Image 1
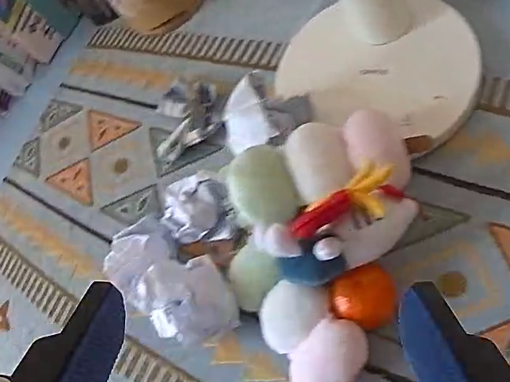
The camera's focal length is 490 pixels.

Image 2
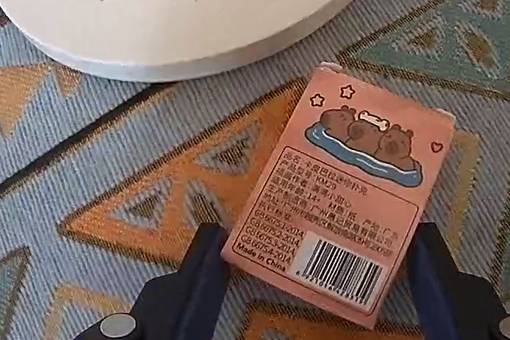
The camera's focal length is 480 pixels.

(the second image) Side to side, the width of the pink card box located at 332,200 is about 40 mm.
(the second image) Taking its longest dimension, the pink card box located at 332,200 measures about 56 mm.
